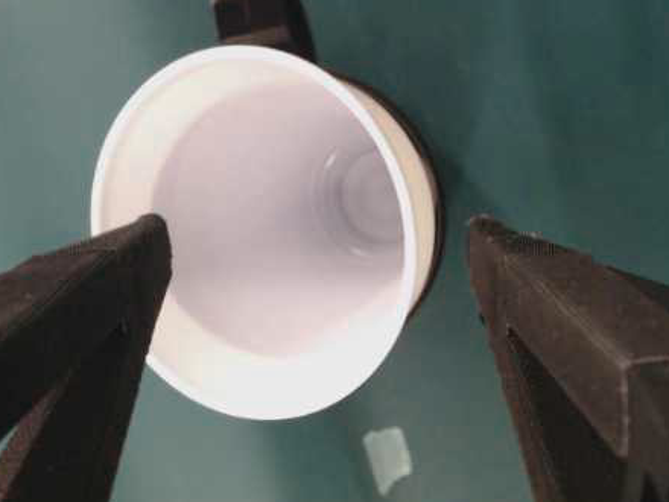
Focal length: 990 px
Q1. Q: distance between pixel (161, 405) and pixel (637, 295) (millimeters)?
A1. 236

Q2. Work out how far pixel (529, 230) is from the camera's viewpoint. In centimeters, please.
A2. 29.9

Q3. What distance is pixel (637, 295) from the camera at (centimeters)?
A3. 10.6

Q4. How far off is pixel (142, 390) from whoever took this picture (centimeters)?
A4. 31.9

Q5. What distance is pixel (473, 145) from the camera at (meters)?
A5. 0.299

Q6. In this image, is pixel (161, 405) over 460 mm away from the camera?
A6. nope

